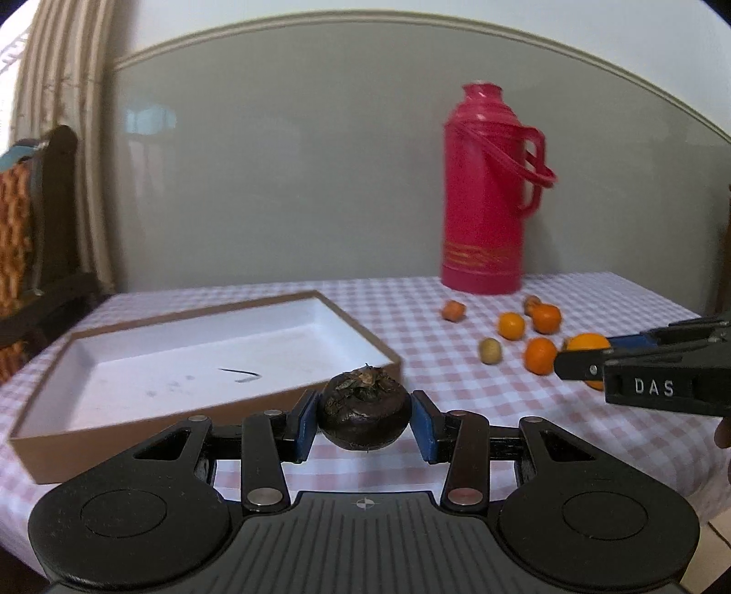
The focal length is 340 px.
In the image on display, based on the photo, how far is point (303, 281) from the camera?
2.161ft

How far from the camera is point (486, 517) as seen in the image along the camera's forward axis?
56 millimetres

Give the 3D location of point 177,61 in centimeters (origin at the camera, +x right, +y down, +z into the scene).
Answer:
(-38.1, -52.0, 47.3)

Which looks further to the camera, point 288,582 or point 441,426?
point 441,426

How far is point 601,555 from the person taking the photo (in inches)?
1.41

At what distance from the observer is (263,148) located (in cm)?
56.4

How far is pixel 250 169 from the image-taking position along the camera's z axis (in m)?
0.576

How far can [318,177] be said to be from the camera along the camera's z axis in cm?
59.2

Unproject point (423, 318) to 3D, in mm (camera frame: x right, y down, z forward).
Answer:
(80, 5, 459)

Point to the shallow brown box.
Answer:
(137,413)

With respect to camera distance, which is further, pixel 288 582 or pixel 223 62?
pixel 223 62

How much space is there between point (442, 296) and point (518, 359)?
0.707 ft

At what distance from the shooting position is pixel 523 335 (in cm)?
39.6

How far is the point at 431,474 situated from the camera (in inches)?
8.37

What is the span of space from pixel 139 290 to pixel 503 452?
0.771 meters

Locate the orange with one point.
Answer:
(590, 344)

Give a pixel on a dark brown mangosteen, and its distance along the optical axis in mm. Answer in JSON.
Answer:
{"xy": [364, 413], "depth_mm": 118}

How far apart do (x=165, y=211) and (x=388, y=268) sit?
0.470m

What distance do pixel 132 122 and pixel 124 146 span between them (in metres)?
0.054

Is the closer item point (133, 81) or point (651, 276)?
point (133, 81)
